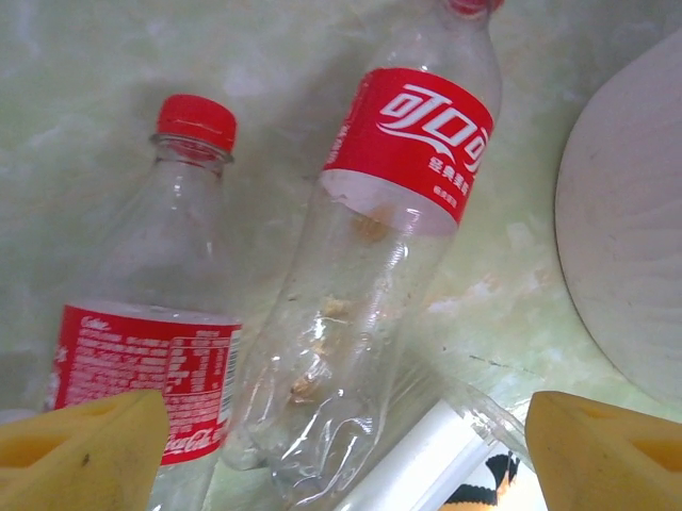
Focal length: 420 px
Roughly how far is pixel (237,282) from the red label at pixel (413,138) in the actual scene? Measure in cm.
10 centimetres
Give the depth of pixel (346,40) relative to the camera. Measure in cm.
22 centimetres
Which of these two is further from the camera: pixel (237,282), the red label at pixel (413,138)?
pixel (237,282)
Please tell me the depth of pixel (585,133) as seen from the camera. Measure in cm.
21 centimetres
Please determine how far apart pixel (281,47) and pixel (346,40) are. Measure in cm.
3 centimetres
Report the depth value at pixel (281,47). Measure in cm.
21 centimetres
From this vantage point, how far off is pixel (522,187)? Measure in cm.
23 centimetres
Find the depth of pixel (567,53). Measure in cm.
24 centimetres
